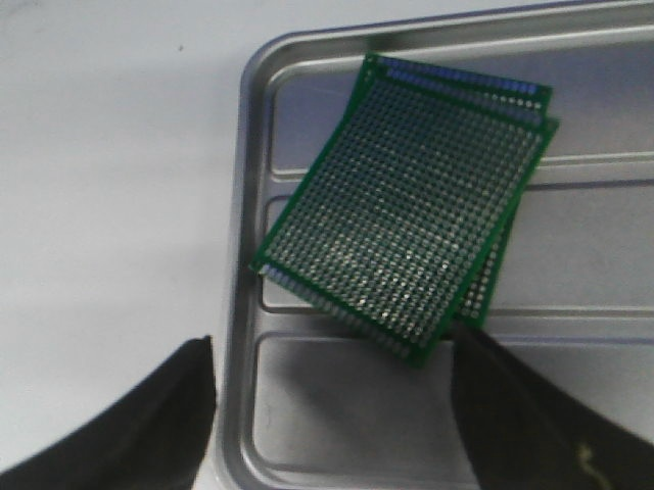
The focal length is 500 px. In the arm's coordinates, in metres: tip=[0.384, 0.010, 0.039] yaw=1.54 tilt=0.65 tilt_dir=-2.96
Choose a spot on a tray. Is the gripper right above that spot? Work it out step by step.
Tray: pixel (321, 410)
Going straight down, the gripper lands at: (353, 371)
Gap right in the image ≈ -0.010 m
Gap up in the image ≈ -0.010 m
Image right, in the arm's axes = (cos(yaw), sin(yaw)) = (cos(1.54), sin(1.54)) = (0.031, 1.000)
Image up, in the arm's axes = (-sin(yaw), cos(yaw)) = (-1.000, 0.031)
Move = gap right × image right + gap up × image up = -0.010 × (0.031, 1.000) + (-0.010) × (-1.000, 0.031) = (0.010, -0.010) m
New position = tip + move = (0.384, 0.010) + (0.010, -0.010) = (0.394, 0.000) m
Length of the move = √(0.010² + (-0.010)²) = 0.014 m
Lined up (within 0.02 m)? 0.014 < 0.02, so yes
